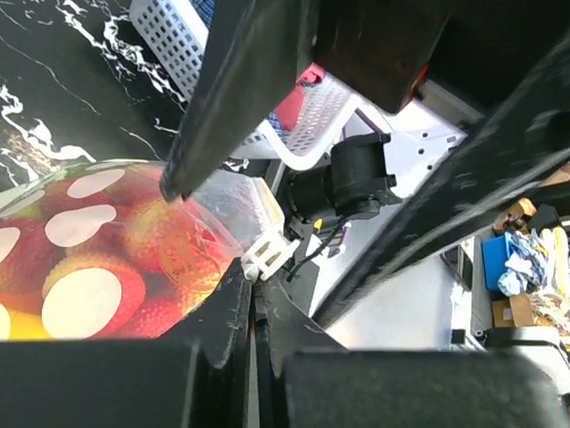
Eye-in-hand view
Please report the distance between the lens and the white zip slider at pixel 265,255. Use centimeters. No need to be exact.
14 cm
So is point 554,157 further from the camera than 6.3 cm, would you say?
Yes
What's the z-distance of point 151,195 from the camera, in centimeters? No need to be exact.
19 cm
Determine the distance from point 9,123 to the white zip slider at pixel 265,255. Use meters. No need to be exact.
0.31 m
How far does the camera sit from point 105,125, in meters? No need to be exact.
0.40 m
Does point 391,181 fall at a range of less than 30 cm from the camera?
No
